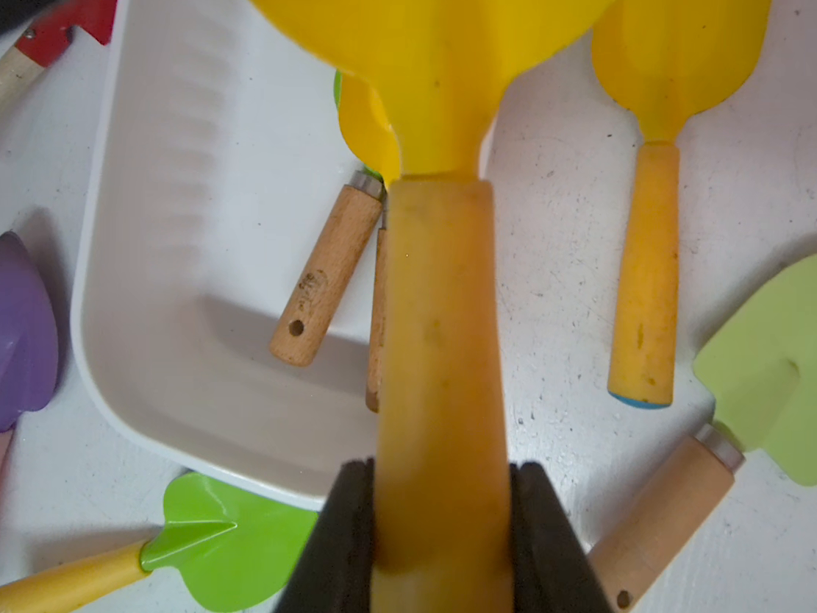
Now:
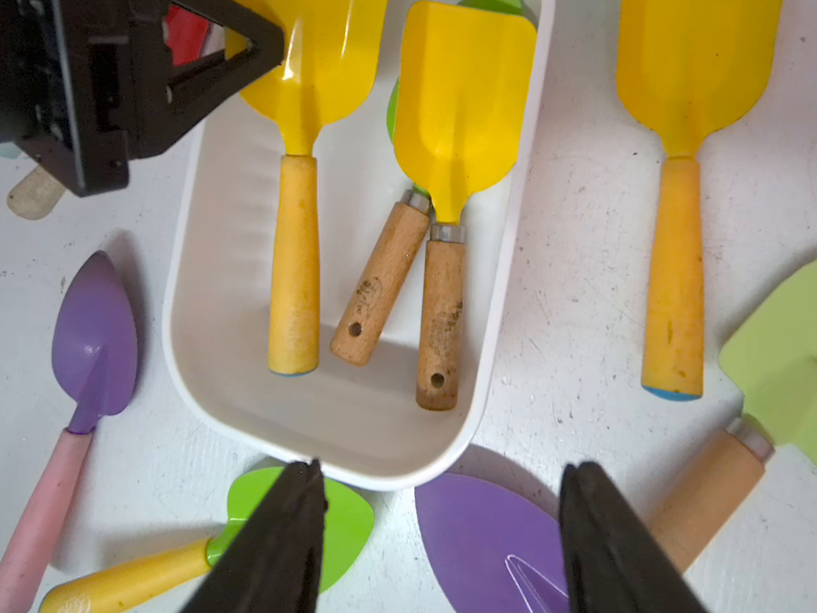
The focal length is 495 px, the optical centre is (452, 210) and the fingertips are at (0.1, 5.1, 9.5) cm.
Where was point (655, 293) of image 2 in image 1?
[626, 291]
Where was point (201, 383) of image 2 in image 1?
[120, 387]
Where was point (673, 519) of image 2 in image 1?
[639, 534]
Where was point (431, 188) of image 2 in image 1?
[383, 170]
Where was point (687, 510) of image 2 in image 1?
[654, 526]
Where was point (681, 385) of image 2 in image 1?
[649, 394]
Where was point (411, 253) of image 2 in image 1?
[360, 243]
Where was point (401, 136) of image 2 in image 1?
[349, 110]
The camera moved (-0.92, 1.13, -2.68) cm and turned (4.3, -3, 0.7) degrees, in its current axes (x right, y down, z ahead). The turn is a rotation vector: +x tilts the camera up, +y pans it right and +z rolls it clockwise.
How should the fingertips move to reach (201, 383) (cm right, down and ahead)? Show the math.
Same point in image 1: (120, 387)
Lens distortion: small
Corrected for the turn = (120, 387) rotated by (-4.3, 3, -0.7) degrees = (150, 427)
Disparity in x = 150 - 201 = -51 px
Pixels from centre = 150 - 452 = -302 px
Depth = (focal length · move right - pixels from centre · move ahead) / disparity = (495 · (-0.92) - (-302) · (-2.68)) / (-51) = (-455.4 - 809.36) / (-51) = -1264.76 / (-51) = 24.8 cm
Right of the camera ≈ -12.6 cm
Down from the camera ≈ 8.1 cm
From the fingertips = (right, down, depth) - fingertips = (-12.6, 8.1, 24.8) - (0.1, 5.1, 9.5) = (-12.7, 3.0, 15.3) cm
Between the fingers? no
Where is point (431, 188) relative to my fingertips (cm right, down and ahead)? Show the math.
Same point in image 1: (383, 170)
Lens distortion: small
Corrected for the turn = (383, 170) rotated by (-4.3, 3, -0.7) degrees = (409, 208)
Disparity in x = 409 - 431 = -22 px
Pixels from centre = 409 - 452 = -43 px
Depth = (focal length · move right - pixels from centre · move ahead) / disparity = (495 · (-0.92) - (-43) · (-2.68)) / (-22) = (-455.4 - 115.24) / (-22) = -570.64 / (-22) = 25.9 cm
Right of the camera ≈ -1.1 cm
Down from the camera ≈ -1.0 cm
From the fingertips = (right, down, depth) - fingertips = (-1.1, -1.0, 25.9) - (0.1, 5.1, 9.5) = (-1.2, -6.1, 16.4) cm
Between the fingers? no
